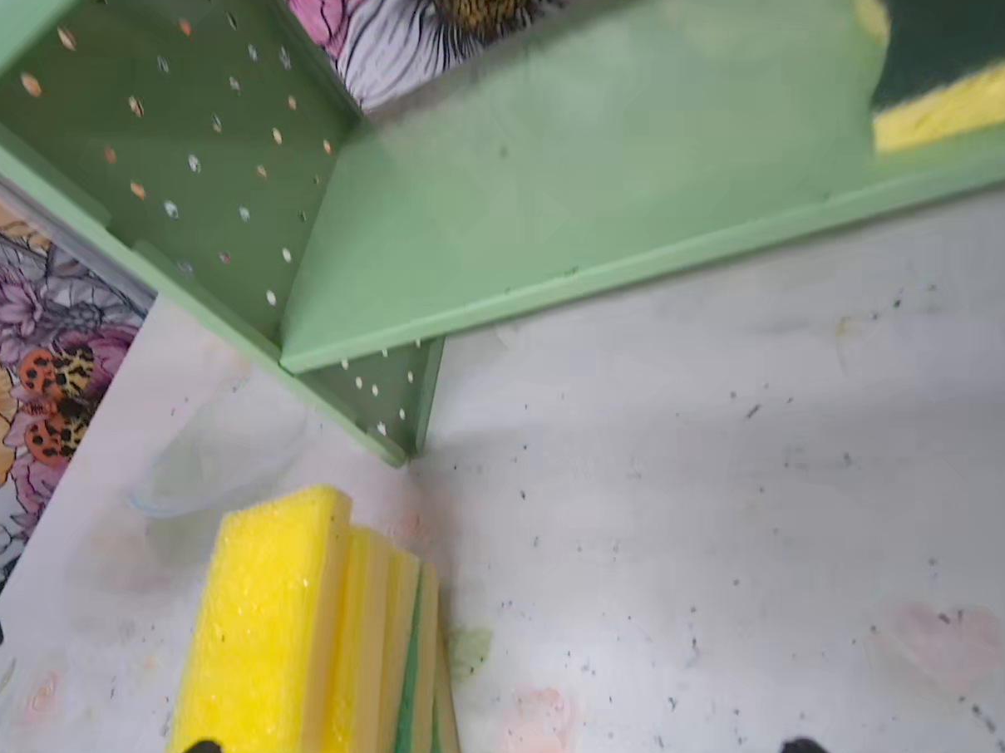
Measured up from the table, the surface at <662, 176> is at 12.8 cm.
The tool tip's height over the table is 18.2 cm.
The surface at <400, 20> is 11.8 cm above the table.
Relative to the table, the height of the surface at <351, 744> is 8.2 cm.
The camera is 27.7 cm above the table.
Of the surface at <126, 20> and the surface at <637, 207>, the surface at <637, 207> is lower.
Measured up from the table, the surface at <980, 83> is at 14.2 cm.
